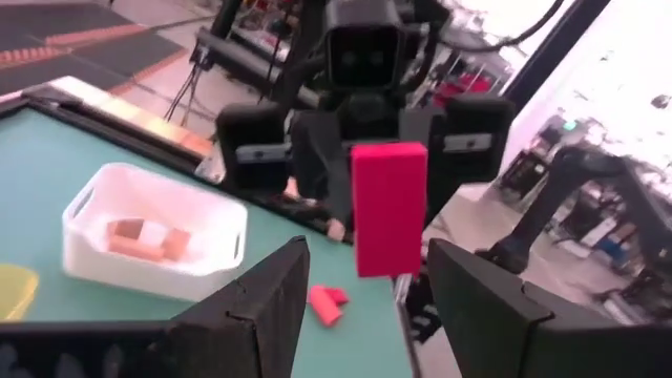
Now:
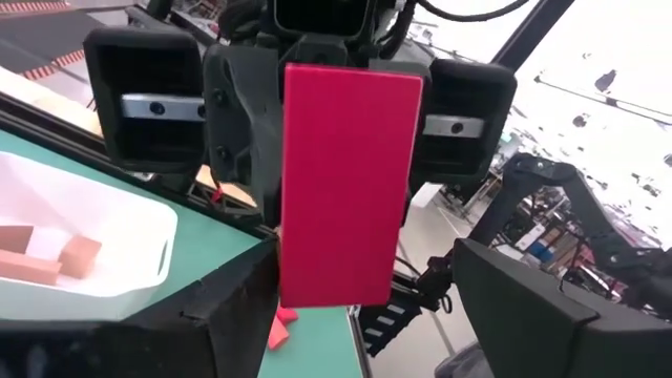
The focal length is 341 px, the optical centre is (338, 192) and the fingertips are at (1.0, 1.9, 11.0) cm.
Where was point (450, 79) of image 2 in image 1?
[461, 111]
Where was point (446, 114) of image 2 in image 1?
[461, 134]
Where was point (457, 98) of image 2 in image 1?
[469, 121]
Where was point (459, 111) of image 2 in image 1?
[472, 130]
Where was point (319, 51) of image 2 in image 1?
[363, 105]
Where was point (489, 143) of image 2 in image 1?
[496, 154]
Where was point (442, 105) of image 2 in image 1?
[458, 127]
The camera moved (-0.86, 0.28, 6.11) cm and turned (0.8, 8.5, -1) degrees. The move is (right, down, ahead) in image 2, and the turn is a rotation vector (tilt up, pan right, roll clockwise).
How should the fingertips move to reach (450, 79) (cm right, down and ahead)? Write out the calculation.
Same point in image 1: (461, 111)
Lens distortion: small
With the camera's turn undone = (461, 111) rotated by (-0.8, -8.5, 1) degrees = (407, 121)
Disparity in x = 407 - 450 = -43 px
Pixels from centre = 407 - 338 = 69 px
Depth = (focal length * move right - pixels from centre * move ahead) / disparity = (341 * (-0.86) - 69 * 6.11) / (-43) = (-293.26 - 421.59) / (-43) = -714.85 / (-43) = 16.6 cm
Right of the camera = (x - centre x) * depth / focal length = (450 - 338) * 16.6 / 341 = 5.5 cm
Down from the camera = (y - centre y) * depth / focal length = (79 - 192) * 16.6 / 341 = -5.5 cm
Offset = (right, down, depth) - fingertips = (5.5, -5.5, 16.6) - (1.0, 1.9, 11.0) = (4.5, -7.4, 5.6) cm
Between the fingers? no
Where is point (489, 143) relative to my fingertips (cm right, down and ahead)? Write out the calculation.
Same point in image 1: (496, 154)
Lens distortion: small
With the camera's turn undone = (496, 154) rotated by (-0.8, -8.5, 1) degrees = (438, 163)
Disparity in x = 438 - 489 = -51 px
Pixels from centre = 438 - 338 = 100 px
Depth = (focal length * move right - pixels from centre * move ahead) / disparity = (341 * (-0.86) - 100 * 6.11) / (-51) = (-293.26 - 611) / (-51) = -904.26 / (-51) = 17.7 cm
Right of the camera = (x - centre x) * depth / focal length = (489 - 338) * 17.7 / 341 = 7.8 cm
Down from the camera = (y - centre y) * depth / focal length = (143 - 192) * 17.7 / 341 = -2.5 cm
Offset = (right, down, depth) - fingertips = (7.8, -2.5, 17.7) - (1.0, 1.9, 11.0) = (6.8, -4.4, 6.7) cm
Between the fingers? no
